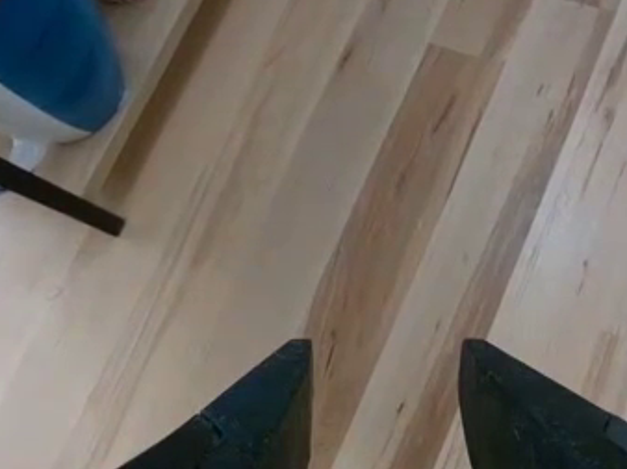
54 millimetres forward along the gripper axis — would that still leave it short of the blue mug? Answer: Yes.
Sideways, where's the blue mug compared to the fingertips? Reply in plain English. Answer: Close to 131 millimetres left.
